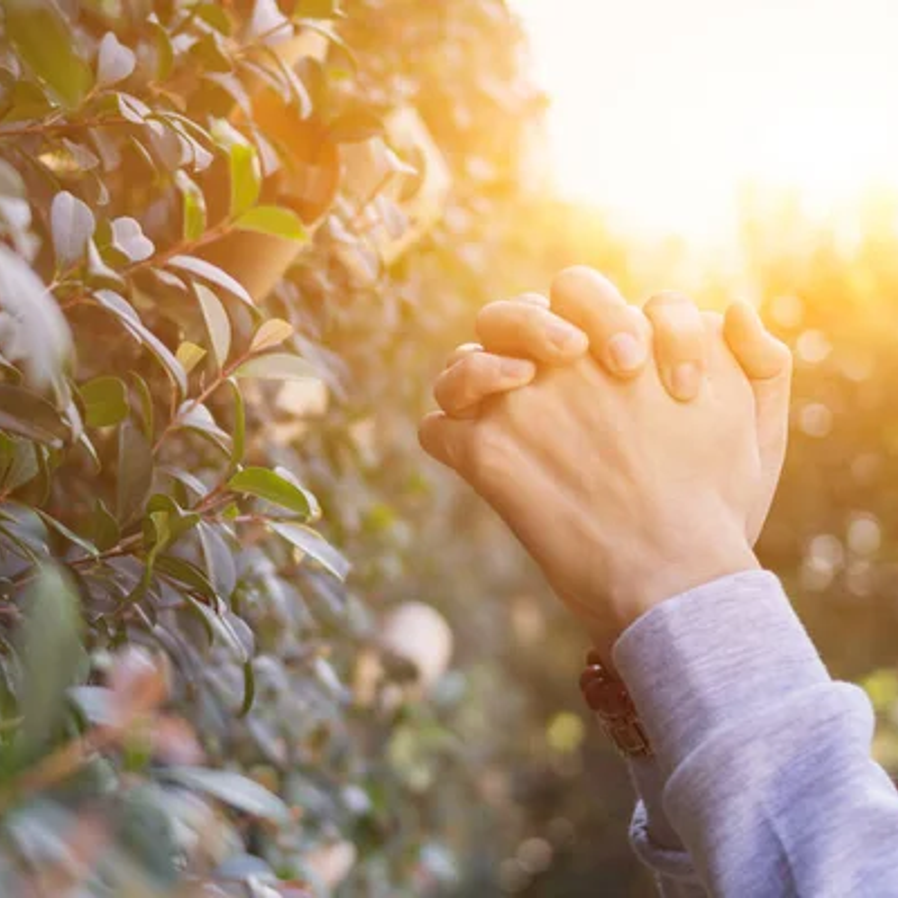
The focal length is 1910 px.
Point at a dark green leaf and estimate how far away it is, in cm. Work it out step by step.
Position in the image: (50, 654)
Edge pixels: (37, 746), (57, 569)
Apparent size = sqrt((57 - 37)^2 + (746 - 569)^2) = 178 px
Actual size ≈ 3.8 cm
Distance from the camera = focal length * actual size / apparent size = 1910 * 3.8 / 178 = 40.8 cm
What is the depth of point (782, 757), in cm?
59.9
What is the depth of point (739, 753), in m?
0.600
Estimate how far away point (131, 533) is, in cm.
59.4
